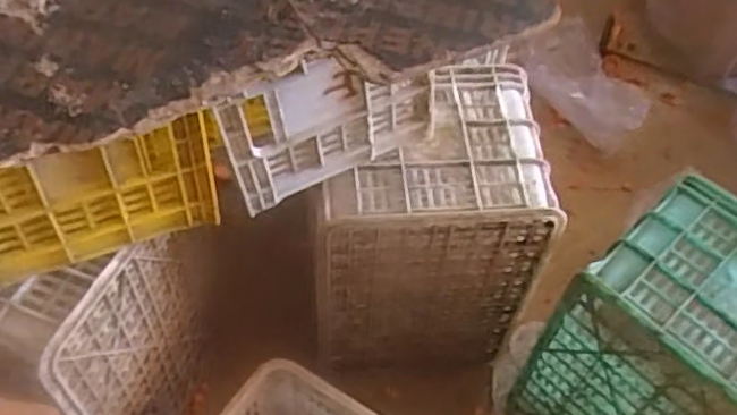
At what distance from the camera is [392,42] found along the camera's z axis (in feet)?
2.016

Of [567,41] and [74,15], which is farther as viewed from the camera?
[567,41]

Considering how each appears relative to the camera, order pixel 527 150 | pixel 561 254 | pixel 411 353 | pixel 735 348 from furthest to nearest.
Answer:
pixel 561 254
pixel 411 353
pixel 527 150
pixel 735 348

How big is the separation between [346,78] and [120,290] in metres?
0.405

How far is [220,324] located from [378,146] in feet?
1.821

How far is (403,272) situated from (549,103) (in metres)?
0.979

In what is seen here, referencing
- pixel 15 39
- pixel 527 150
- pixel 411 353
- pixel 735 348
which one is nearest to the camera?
pixel 15 39

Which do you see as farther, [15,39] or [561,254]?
[561,254]

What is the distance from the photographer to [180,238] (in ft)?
3.525

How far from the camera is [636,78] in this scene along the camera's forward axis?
81.57 inches

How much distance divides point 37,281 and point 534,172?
2.245 feet

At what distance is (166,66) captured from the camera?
585 mm

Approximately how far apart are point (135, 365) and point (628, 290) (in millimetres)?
706

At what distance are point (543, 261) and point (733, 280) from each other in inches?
10.40

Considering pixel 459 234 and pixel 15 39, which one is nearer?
pixel 15 39

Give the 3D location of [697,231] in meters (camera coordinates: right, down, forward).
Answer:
(0.472, 0.035, 1.026)

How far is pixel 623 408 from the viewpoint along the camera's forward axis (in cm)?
106.9

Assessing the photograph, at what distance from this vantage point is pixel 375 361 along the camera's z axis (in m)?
1.329

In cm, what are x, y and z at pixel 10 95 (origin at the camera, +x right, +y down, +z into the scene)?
(-27.6, -8.6, 55.3)

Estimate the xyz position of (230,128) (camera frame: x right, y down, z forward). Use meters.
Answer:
(-0.160, -0.092, 0.832)

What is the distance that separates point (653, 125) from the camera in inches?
78.55

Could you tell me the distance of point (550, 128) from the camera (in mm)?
1889

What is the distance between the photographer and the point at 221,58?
595 mm
